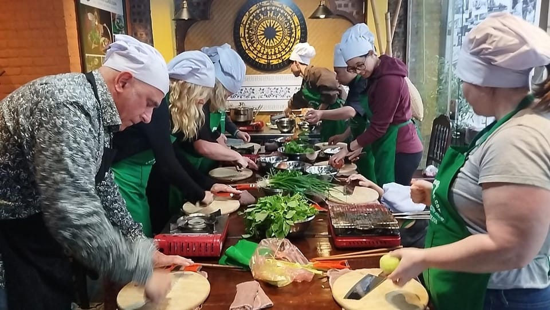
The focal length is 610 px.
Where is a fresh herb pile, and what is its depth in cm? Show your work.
Location: (276, 215)
Opposite edges: (244, 225), (310, 204)
Size in the image = √((310 - 244)² + (225 - 204)²) = 69 px
Real size ≈ 24.8 cm
Distance = focal length · real size / size in the image = 610 · 24.8 / 69 = 219.2 cm
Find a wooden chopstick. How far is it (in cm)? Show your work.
Location: (357, 254)
Opposite edges: (310, 259), (402, 247)
Size in the image = √((402 - 310)² + (259 - 247)²) = 93 px
Real size ≈ 30.9 cm
Distance = focal length · real size / size in the image = 610 · 30.9 / 93 = 202.7 cm
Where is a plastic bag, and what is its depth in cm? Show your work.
Location: (279, 263)
Opposite edges: (252, 255), (315, 272)
Size in the image = √((315 - 252)² + (272 - 255)²) = 65 px
Real size ≈ 20.7 cm
Distance = focal length · real size / size in the image = 610 · 20.7 / 65 = 194.3 cm
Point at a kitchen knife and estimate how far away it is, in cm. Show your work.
Location: (364, 286)
Opposite edges: (345, 298), (382, 276)
Size in the image = √((382 - 345)² + (298 - 276)²) = 43 px
Real size ≈ 12.9 cm
Distance = focal length · real size / size in the image = 610 · 12.9 / 43 = 183.0 cm
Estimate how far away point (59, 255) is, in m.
1.932
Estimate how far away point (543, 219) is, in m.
1.459
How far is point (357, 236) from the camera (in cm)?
207.5
